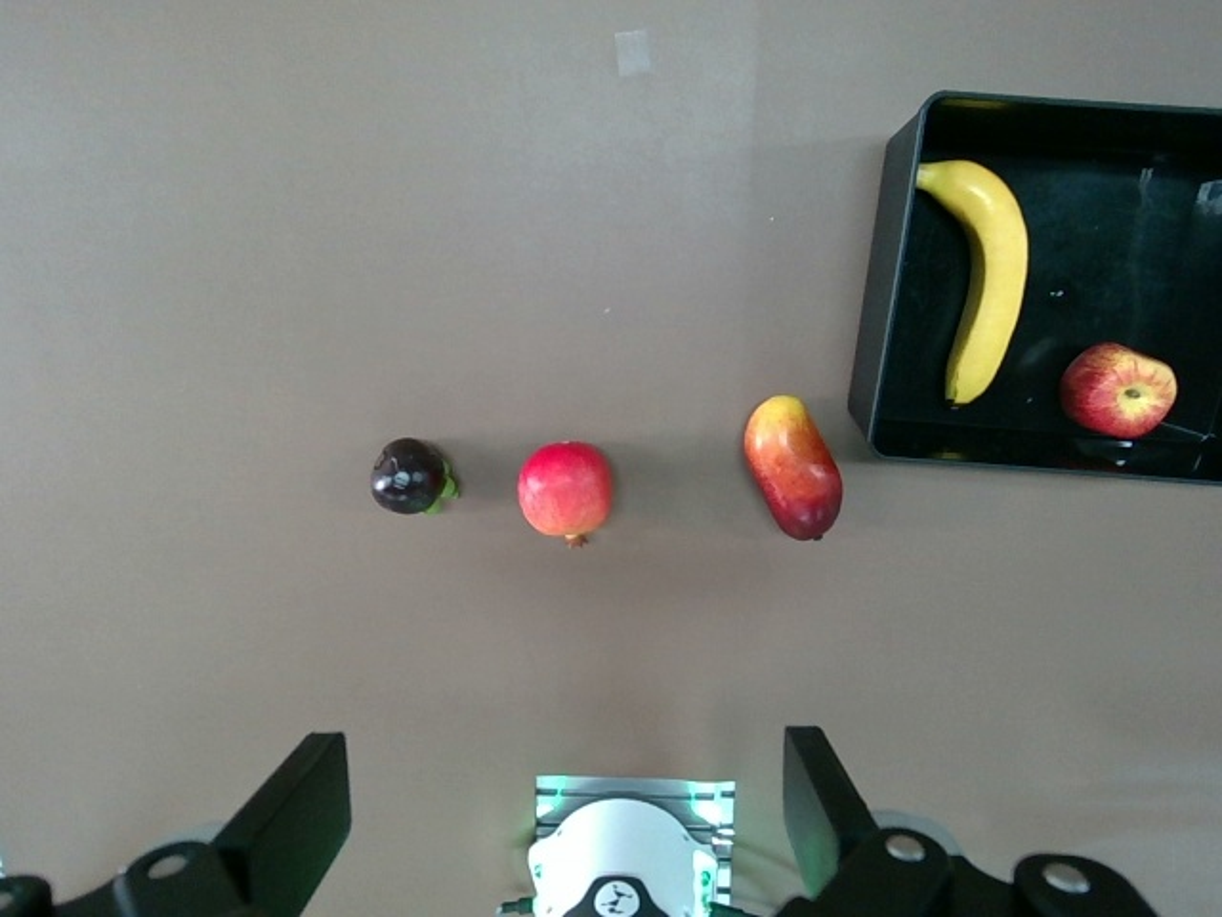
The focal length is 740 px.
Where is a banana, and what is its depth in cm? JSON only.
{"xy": [980, 266], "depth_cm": 55.2}
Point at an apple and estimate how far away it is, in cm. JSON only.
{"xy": [1117, 388], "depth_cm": 53.8}
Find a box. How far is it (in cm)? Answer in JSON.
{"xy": [881, 306], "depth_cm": 53.8}
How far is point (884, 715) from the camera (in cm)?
69.1
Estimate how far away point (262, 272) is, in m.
0.605
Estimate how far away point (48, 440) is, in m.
0.654
